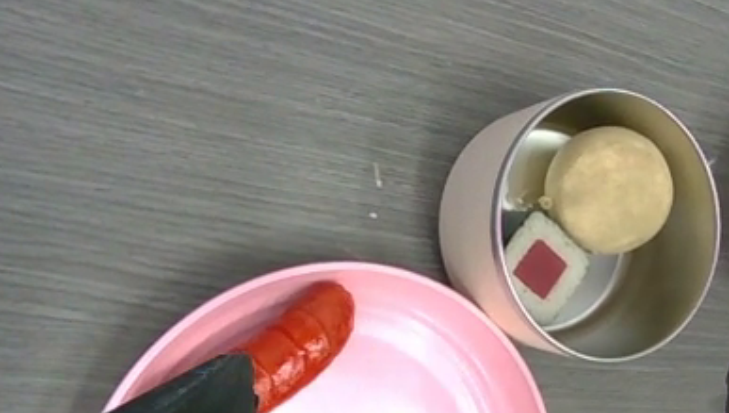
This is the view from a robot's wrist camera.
Estimate, in the real 3D scene, the distance from the spot at pixel (x=596, y=95) to the spot at pixel (x=421, y=102).
Answer:
8.0 centimetres.
I want to know how far the spot at pixel (x=409, y=387) is from the camera.
Answer:
35.7 centimetres.
Next, the distance between the spot at pixel (x=219, y=240) and the spot at pixel (x=409, y=387).
Answer:
10.2 centimetres.
